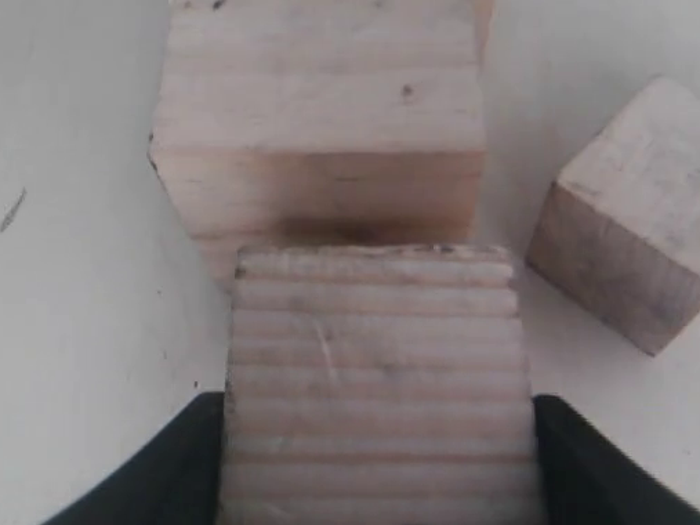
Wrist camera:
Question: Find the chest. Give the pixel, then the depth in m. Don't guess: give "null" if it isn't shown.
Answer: null

Question: Depth of point (494, 160) from the viewer?
Answer: Approximately 0.187m

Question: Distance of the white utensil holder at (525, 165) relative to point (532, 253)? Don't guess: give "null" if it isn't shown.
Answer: null

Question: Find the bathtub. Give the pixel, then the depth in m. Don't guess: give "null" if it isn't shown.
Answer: null

